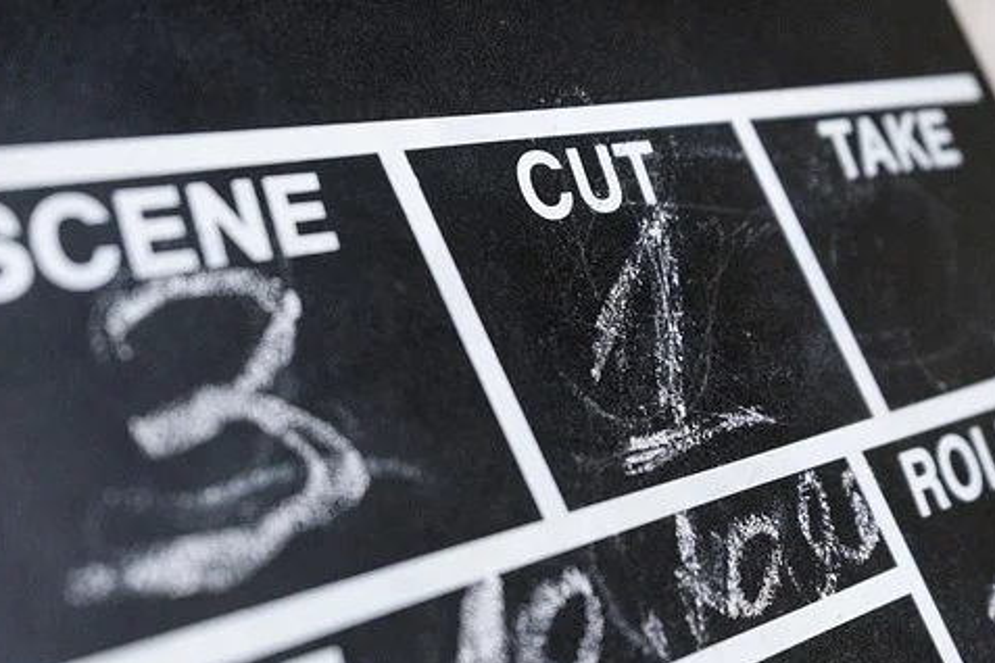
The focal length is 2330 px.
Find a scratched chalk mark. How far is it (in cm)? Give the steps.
Pixel: (197, 424)
Edges: (205, 591), (247, 269)
Span in the image = sqrt((247 - 205)**2 + (591 - 269)**2) = 325 px
Actual span ~ 5.1 cm
Distance = focal length * actual span / span in the image = 2330 * 5.1 / 325 = 36.6 cm
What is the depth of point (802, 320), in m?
0.456
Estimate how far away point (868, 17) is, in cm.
51.0
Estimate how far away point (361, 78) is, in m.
0.406
